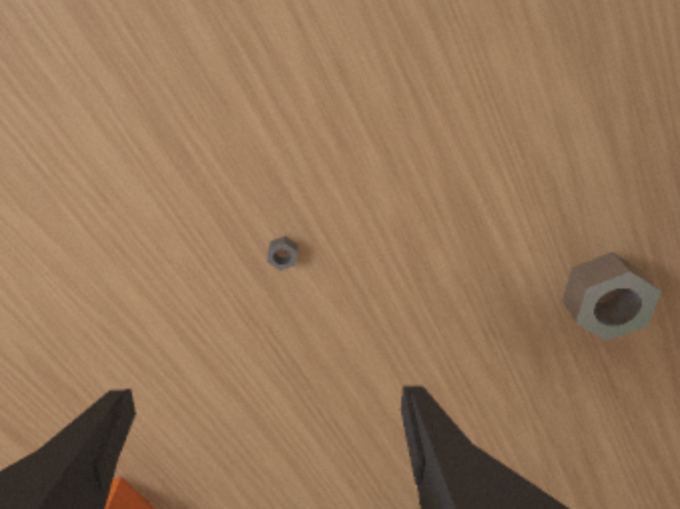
Which one is closer up, point <582, 139> or point <488, 299>?
=> Point <582, 139>.
Point <624, 85> and the nut seen at <277, 259>: which one is nearer to the camera?
=> Point <624, 85>.
How much more distant from the viewpoint is point <536, 371> than point <231, 229>?
=> 41mm.
distance point <624, 85> and the nut seen at <277, 259>
=> 159mm.
Where along the depth axis is point <185, 313>, counting from the camera?
=> 260mm.
